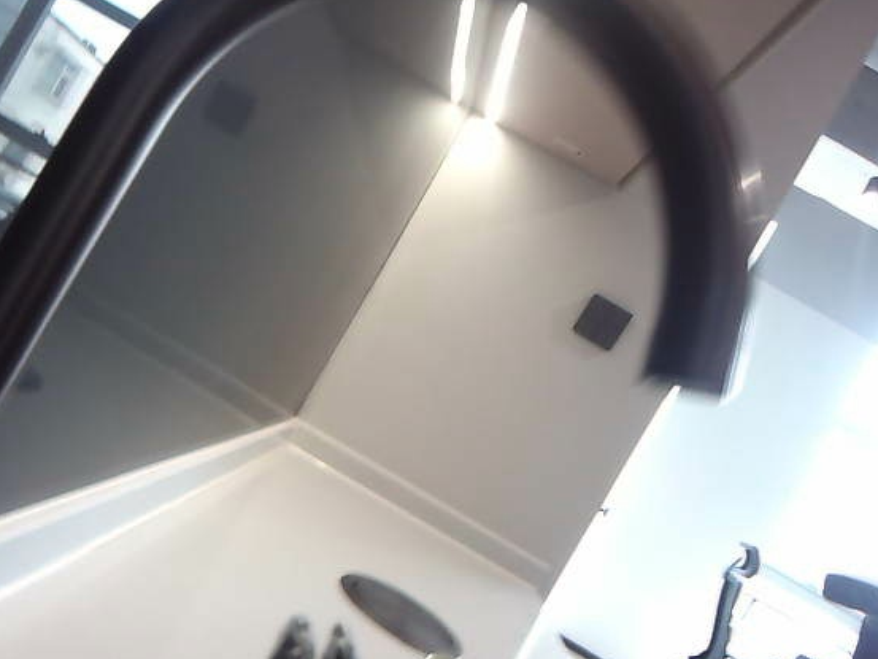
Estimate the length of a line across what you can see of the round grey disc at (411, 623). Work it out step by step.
Actual span ≈ 16.2 cm
Edges: (345, 575), (456, 656)
Span in the image = √((456 − 345)² + (656 − 575)²) = 137 px
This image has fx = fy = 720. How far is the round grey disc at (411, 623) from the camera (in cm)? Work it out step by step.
Distance = focal length × actual span / span in the image = 720 × 16.2 / 137 = 85.1 cm
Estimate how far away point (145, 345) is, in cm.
58.5
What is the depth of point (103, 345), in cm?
51.7
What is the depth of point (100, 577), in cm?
58.0
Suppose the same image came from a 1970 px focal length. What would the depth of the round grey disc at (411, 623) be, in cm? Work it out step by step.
Distance = focal length × actual span / span in the image = 1970 × 16.2 / 137 = 232.9 cm
